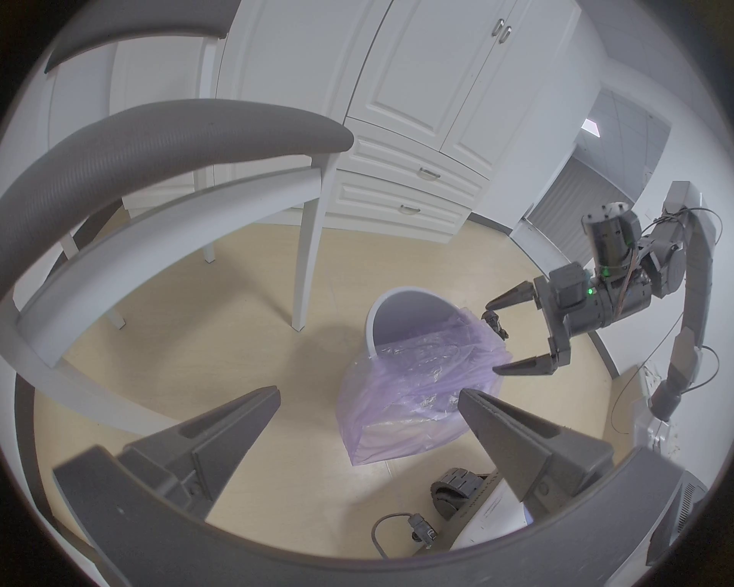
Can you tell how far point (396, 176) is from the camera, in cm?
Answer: Approximately 71.3 centimetres
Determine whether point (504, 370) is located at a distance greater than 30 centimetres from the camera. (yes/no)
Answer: No
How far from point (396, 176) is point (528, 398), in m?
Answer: Approximately 1.014 metres
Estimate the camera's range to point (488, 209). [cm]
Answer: Approximately 172.0 centimetres
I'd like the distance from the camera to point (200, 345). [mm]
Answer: Approximately 367 millimetres
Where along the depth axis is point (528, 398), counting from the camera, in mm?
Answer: Approximately 569 millimetres
